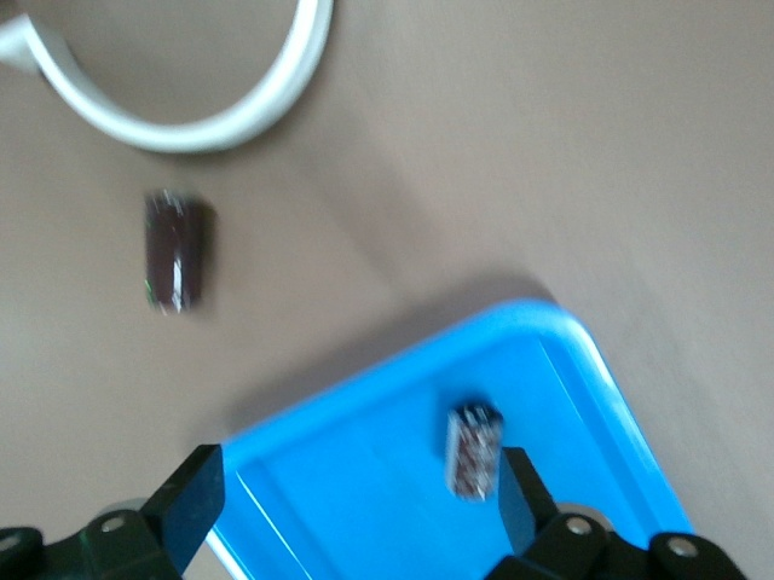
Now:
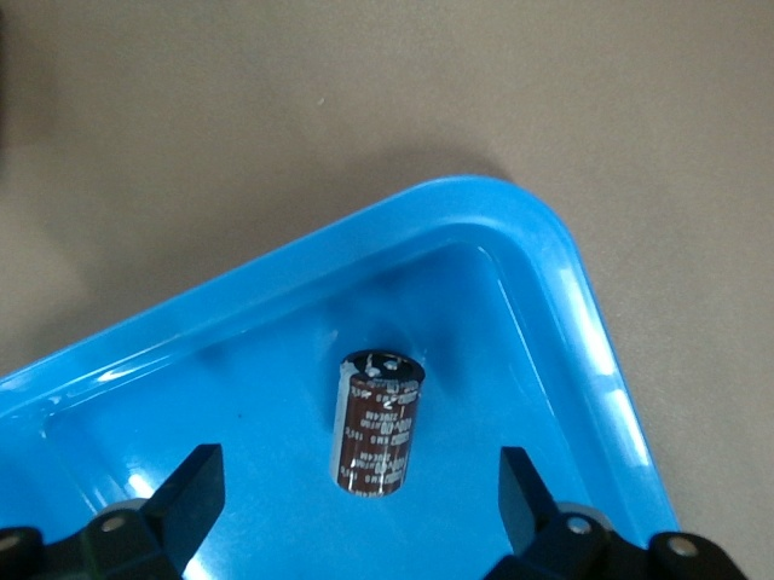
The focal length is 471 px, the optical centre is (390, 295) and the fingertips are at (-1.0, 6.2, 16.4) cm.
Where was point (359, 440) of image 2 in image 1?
[465, 461]
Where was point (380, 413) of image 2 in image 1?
[479, 444]
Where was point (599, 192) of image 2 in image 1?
[603, 293]
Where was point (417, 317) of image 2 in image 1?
[495, 382]
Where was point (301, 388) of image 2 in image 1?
[421, 431]
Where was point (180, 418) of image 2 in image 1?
[336, 458]
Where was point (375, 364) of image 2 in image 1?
[471, 412]
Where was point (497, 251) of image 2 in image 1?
[544, 340]
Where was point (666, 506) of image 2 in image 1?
[675, 500]
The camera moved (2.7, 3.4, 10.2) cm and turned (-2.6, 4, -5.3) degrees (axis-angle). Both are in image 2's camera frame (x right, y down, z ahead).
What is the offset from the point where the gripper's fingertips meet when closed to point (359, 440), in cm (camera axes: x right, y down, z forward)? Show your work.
Match in image 1: (465, 461)
Lens distortion: small
Corrected for the turn = (465, 461) rotated by (2.6, -4, 5.3) degrees = (417, 441)
Shift in x = 417 - 359 = 58 px
Pixels from centre = 417 - 390 = 27 px
Depth = (focal length · move right - pixels from centre · move ahead) / shift = (471 · 2.7 - 27 · 10.2) / 58 = (1271.7 - 275.4) / 58 = 996.3 / 58 = 17.2 cm
Right of the camera = (x - centre x) · depth / focal length = (359 - 390) · 17.2 / 471 = -1.1 cm
Down from the camera = (y - centre y) · depth / focal length = (440 - 295) · 17.2 / 471 = 5.3 cm
From the fingertips = (right, down, depth) - fingertips = (-1.1, 5.3, 17.2) - (-1.0, 6.2, 16.4) = (-0.1, -0.9, 0.8) cm
Is that point where the fingertips would close? maybe
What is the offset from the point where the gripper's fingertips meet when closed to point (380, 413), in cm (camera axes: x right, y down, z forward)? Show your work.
Match in image 1: (479, 444)
Lens distortion: small
Corrected for the turn = (479, 444) rotated by (2.6, -4, 5.3) degrees = (432, 425)
Shift in x = 432 - 380 = 52 px
Pixels from centre = 432 - 390 = 42 px
Depth = (focal length · move right - pixels from centre · move ahead) / shift = (471 · 2.7 - 42 · 10.2) / 52 = (1271.7 - 428.4) / 52 = 843.3 / 52 = 16.2 cm
Right of the camera = (x - centre x) · depth / focal length = (380 - 390) · 16.2 / 471 = -0.3 cm
Down from the camera = (y - centre y) · depth / focal length = (413 - 295) · 16.2 / 471 = 4.1 cm
From the fingertips = (right, down, depth) - fingertips = (-0.3, 4.1, 16.2) - (-1.0, 6.2, 16.4) = (0.7, -2.1, -0.2) cm
Is that point where the fingertips would close? no
